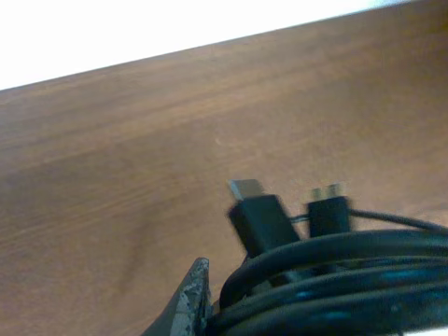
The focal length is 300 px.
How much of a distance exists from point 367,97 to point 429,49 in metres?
0.219

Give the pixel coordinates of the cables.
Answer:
[381, 257]

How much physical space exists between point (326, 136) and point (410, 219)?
171 millimetres

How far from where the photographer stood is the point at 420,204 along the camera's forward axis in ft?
1.445

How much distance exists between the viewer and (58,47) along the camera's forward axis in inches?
17.44

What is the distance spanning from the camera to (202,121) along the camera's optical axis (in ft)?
1.545

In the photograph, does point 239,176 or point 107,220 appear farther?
point 239,176

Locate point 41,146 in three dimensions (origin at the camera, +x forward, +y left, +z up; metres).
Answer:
(0.428, 0.255, 0.031)

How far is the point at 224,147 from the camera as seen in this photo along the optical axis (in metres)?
0.453

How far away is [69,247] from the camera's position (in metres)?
0.370

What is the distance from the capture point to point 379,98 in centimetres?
52.9

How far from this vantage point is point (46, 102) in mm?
460

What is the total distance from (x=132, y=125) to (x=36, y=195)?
0.519ft

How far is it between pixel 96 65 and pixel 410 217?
53.5 cm

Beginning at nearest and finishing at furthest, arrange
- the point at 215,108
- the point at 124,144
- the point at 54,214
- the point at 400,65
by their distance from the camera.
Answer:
the point at 54,214
the point at 124,144
the point at 215,108
the point at 400,65

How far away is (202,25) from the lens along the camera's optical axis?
51.1 cm

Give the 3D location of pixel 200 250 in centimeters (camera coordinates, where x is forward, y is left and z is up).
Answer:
(38.2, 2.9, -10.4)

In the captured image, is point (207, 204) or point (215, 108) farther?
point (215, 108)
